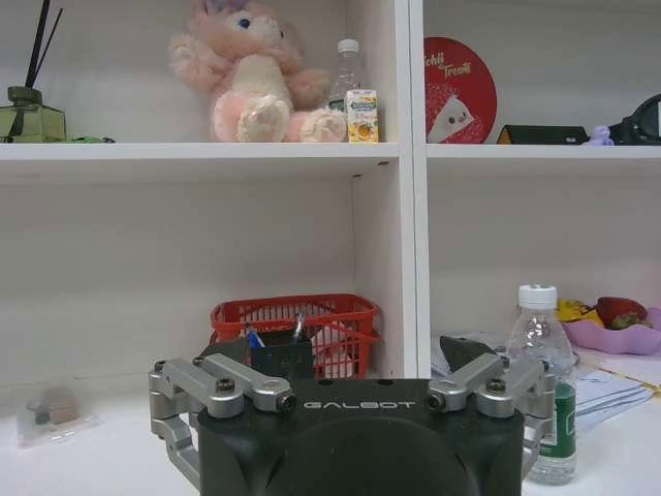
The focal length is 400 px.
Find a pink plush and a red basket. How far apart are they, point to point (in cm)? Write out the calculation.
Pink plush: pixel (240, 56), depth ≈ 57.6 cm
Red basket: pixel (341, 331), depth ≈ 56.0 cm
Gap across the image ≈ 41.7 cm
Depth gap = 57.6 - 56.0 = 1.6 cm
Distance = √(gap across the image² + depth gap²) = √(41.7² + 1.6²) = 41.7 cm
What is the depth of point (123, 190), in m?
0.66
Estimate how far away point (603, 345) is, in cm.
67.7
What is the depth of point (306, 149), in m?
0.48
